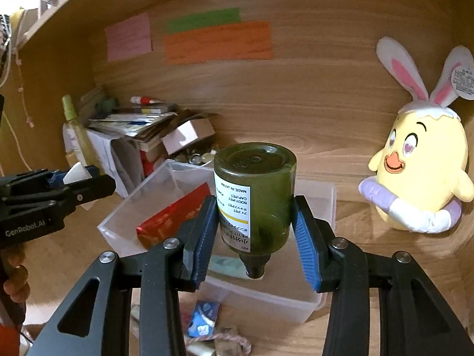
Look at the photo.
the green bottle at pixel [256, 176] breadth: 35 mm.
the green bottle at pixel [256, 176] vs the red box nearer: The green bottle.
